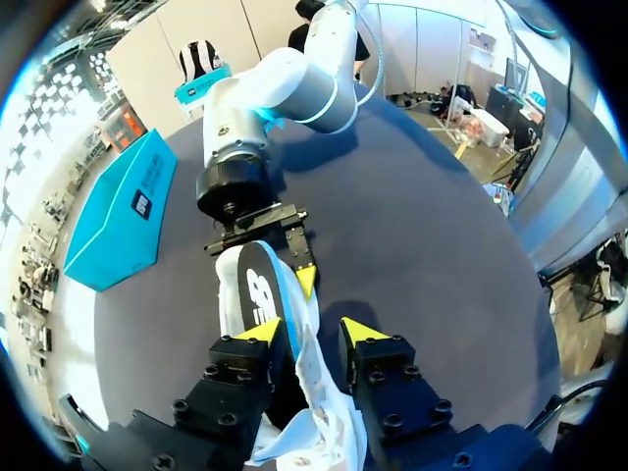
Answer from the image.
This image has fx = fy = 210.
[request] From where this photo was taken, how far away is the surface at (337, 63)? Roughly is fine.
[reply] Roughly 10in from the viewpoint.
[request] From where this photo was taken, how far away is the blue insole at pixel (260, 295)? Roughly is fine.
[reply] Roughly 6in from the viewpoint.
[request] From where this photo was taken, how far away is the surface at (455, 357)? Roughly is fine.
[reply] Roughly 7in from the viewpoint.
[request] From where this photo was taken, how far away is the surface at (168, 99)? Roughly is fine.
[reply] Roughly 56in from the viewpoint.
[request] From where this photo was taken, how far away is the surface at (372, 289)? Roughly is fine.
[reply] Roughly 10in from the viewpoint.
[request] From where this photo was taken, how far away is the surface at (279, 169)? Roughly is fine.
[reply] Roughly 15in from the viewpoint.
